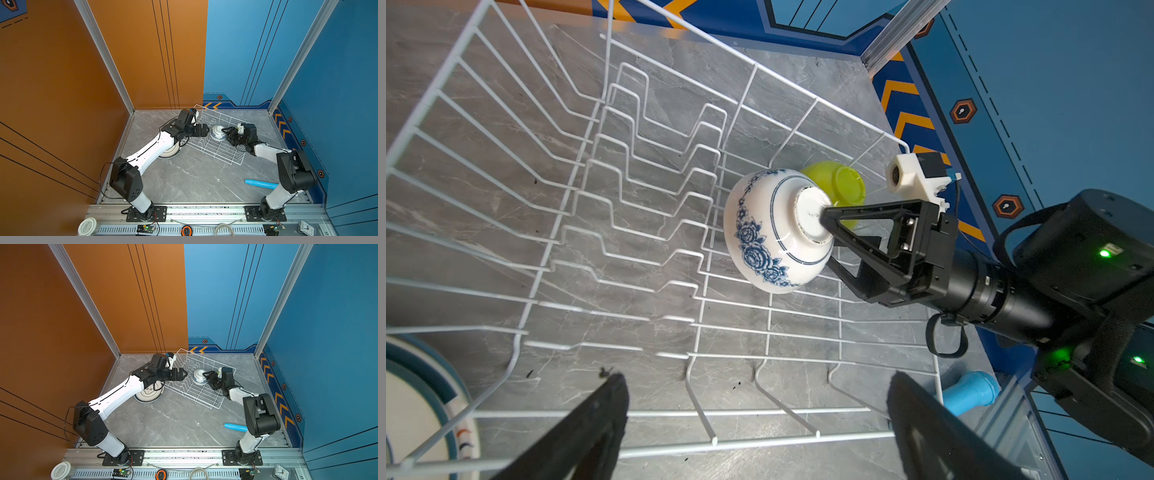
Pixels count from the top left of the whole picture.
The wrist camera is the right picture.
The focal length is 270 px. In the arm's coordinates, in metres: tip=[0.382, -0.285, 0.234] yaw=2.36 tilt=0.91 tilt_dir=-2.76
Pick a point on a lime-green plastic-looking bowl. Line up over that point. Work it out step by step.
Lime-green plastic-looking bowl: at (842, 183)
Where the gripper would land: (660, 358)
Offset right in the image: about 0.190 m
Offset up in the image: about 0.192 m
Image right, in the arm's axes = (cos(yaw), sin(yaw)) = (cos(2.36), sin(2.36)) = (-0.710, 0.704)
Image up, in the arm's axes = (-sin(yaw), cos(yaw)) = (-0.704, -0.710)
Move = offset right * image right + offset up * image up = 0.190 * (-0.710, 0.704) + 0.192 * (-0.704, -0.710) = (-0.270, -0.003) m
Target = tip + move = (0.382, -0.285) + (-0.270, -0.003) = (0.112, -0.288) m
Distance to move = sqrt((-0.270)^2 + (-0.003)^2) = 0.270 m
Already lined up (within 0.02 m)? 0.270 >= 0.02, so no
